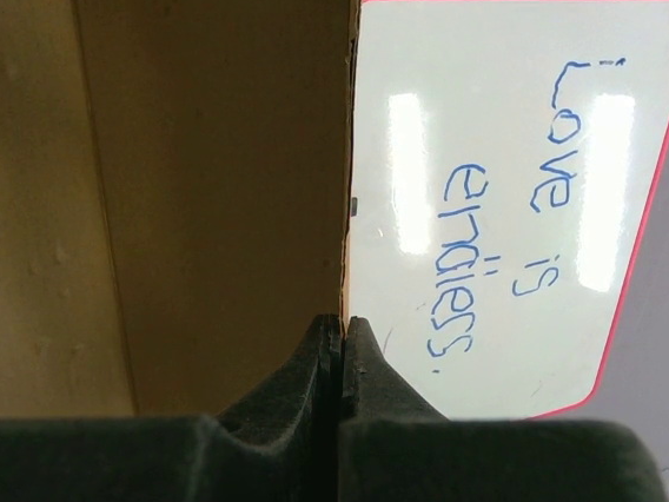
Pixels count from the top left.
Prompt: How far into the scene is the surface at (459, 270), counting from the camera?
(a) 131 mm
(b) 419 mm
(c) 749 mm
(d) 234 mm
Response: b

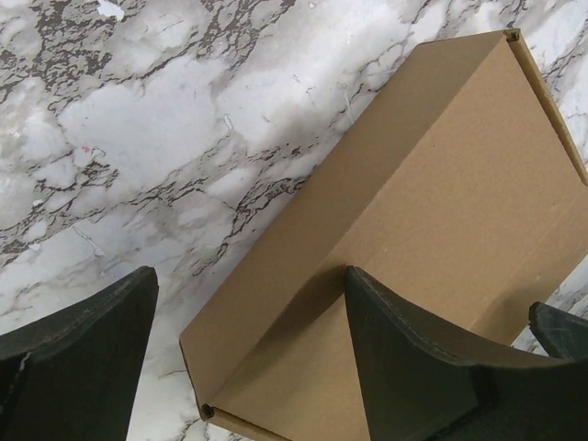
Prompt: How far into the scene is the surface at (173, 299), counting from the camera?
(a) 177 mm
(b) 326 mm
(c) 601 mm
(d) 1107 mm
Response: a

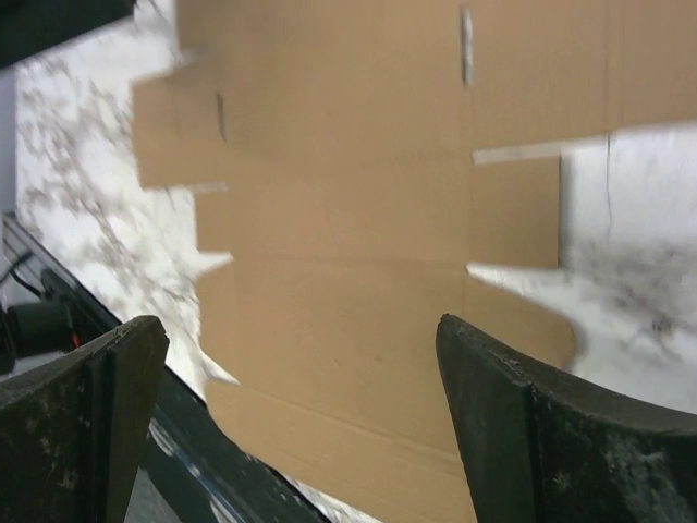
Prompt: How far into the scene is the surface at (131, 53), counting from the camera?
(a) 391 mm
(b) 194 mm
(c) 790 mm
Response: a

